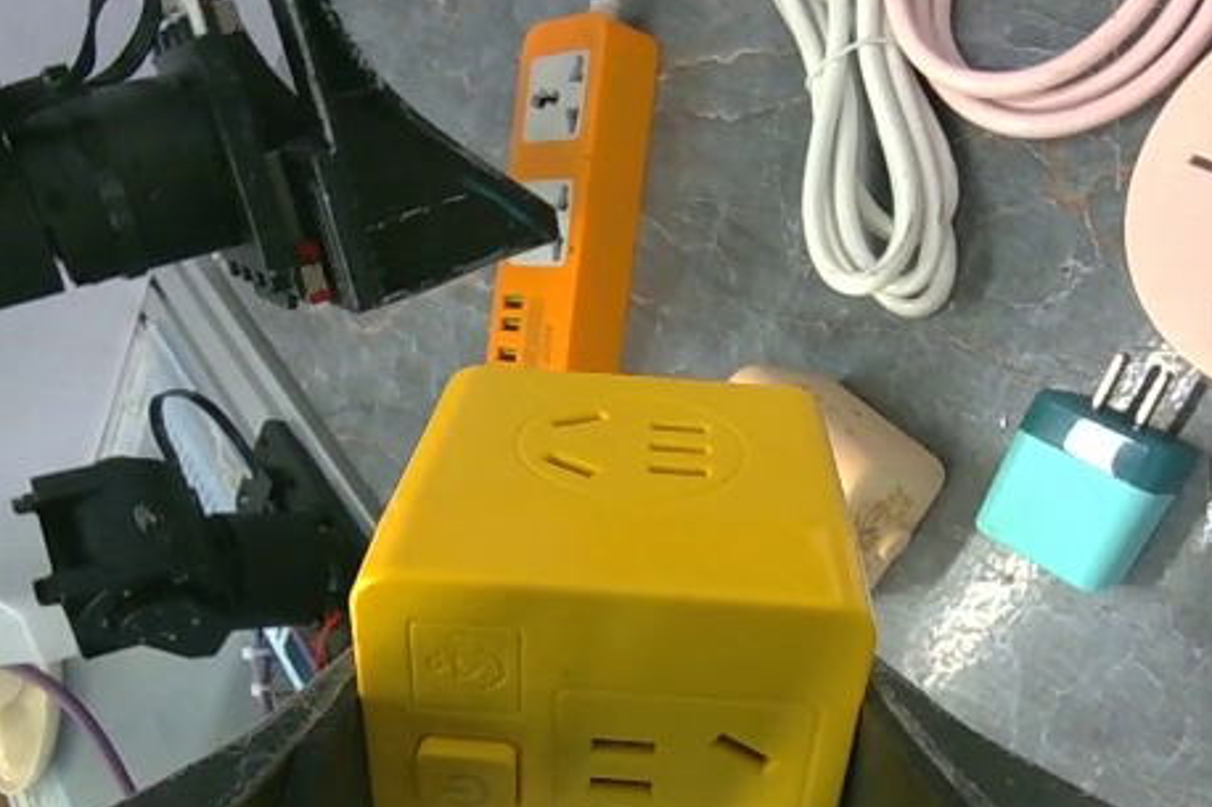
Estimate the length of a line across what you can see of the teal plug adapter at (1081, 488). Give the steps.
Real span ≈ 5.6 cm
Edges: (1038, 564), (1135, 397)
Apparent span = sqrt((1135 - 1038)^2 + (564 - 397)^2) = 193 px
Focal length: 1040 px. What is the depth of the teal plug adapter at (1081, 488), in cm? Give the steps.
Depth = focal length * real span / apparent span = 1040 * 5.6 / 193 = 30.2 cm
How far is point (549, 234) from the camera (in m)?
0.36
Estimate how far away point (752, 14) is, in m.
0.38
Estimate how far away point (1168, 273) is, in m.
0.26
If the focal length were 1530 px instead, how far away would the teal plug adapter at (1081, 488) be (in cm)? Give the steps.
Depth = focal length * real span / apparent span = 1530 * 5.6 / 193 = 44.4 cm
